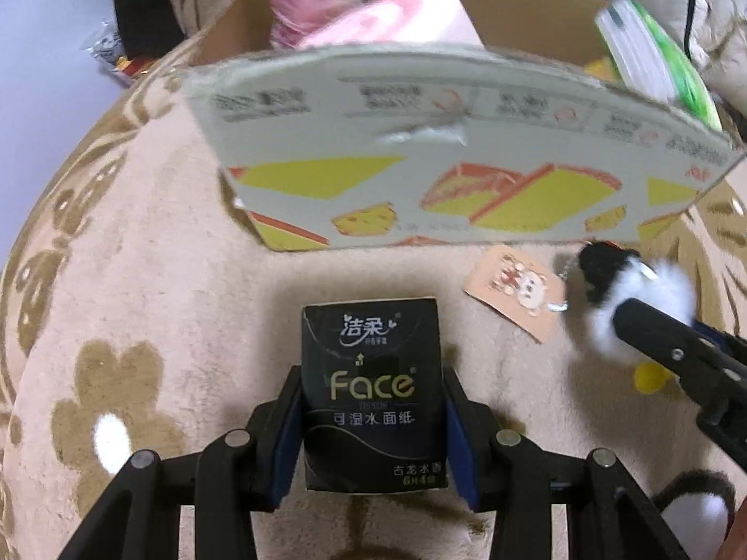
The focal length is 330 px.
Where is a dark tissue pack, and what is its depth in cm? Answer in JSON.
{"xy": [372, 372], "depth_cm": 10.2}
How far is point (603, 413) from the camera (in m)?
0.13
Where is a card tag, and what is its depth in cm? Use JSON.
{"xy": [507, 280], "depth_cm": 15.8}
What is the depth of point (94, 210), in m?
0.19
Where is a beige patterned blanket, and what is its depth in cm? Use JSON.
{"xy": [142, 319], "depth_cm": 15.4}
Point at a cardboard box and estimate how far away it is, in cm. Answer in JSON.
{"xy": [372, 144], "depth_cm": 9.8}
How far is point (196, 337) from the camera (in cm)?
15.1
